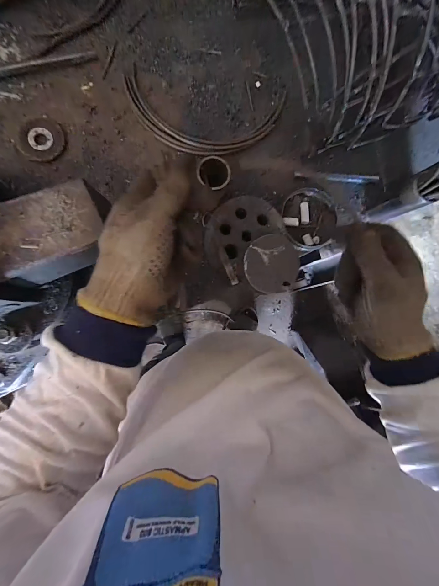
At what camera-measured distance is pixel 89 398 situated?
0.226 meters

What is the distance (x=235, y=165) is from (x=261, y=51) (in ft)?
0.615

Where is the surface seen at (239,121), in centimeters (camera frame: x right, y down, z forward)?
(3.0, -26.1, 41.1)

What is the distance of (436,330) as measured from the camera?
82.7cm

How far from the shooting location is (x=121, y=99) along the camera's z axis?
1.275ft

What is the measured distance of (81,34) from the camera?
0.378m

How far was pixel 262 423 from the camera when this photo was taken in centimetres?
23.4

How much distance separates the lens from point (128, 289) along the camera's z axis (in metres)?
0.210

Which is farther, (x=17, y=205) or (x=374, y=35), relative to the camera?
(x=374, y=35)

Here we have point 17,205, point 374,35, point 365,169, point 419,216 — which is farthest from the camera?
point 419,216

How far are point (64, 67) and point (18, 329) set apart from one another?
364mm

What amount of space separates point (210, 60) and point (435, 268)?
758 millimetres

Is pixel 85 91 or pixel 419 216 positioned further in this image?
pixel 419 216

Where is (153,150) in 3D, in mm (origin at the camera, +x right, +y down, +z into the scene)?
(-96, -208, 394)

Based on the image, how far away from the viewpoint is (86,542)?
0.140m

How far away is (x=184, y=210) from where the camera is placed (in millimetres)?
234

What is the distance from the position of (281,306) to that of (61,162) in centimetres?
113.0

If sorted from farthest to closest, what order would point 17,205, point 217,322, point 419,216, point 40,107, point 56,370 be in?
point 217,322 → point 419,216 → point 40,107 → point 17,205 → point 56,370

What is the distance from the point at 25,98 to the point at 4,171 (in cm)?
10.7

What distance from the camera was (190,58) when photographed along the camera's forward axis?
0.403m

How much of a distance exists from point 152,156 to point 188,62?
0.154m

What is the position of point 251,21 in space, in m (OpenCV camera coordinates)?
(0.048, -0.413, 0.410)

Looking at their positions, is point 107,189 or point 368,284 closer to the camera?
point 368,284
